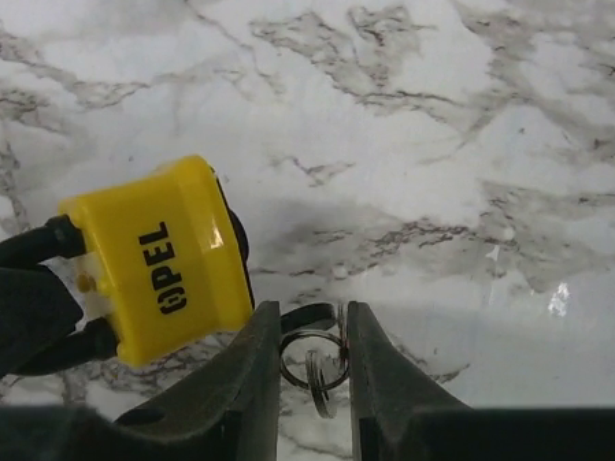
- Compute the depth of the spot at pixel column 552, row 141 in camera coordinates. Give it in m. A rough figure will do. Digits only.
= 0.20
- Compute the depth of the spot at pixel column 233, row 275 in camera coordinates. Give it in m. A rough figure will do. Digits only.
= 0.14
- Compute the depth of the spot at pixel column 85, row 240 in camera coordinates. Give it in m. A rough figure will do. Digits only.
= 0.13
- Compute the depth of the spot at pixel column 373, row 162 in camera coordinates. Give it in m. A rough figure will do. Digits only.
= 0.21
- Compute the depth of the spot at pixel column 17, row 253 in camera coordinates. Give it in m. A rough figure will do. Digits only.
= 0.12
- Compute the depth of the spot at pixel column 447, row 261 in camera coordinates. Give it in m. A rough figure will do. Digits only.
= 0.21
